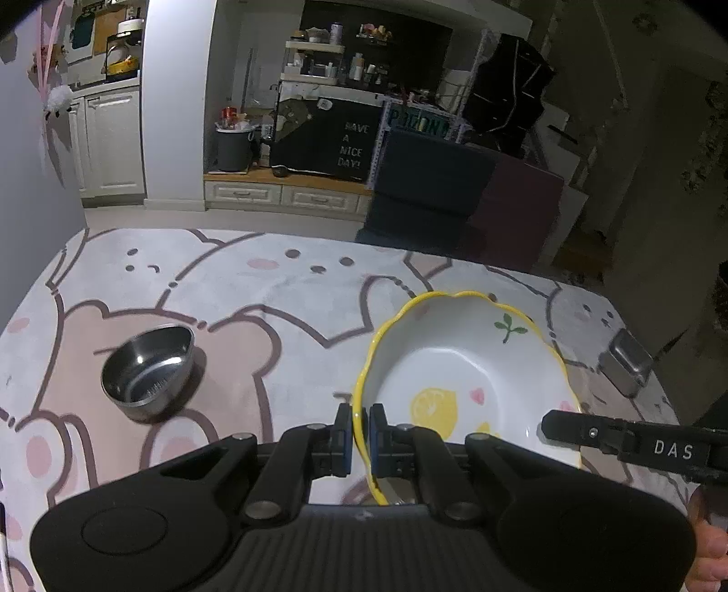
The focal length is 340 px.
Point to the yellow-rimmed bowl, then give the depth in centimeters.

(x=464, y=364), 20.4 centimeters

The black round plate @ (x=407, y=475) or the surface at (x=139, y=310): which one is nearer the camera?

Not visible

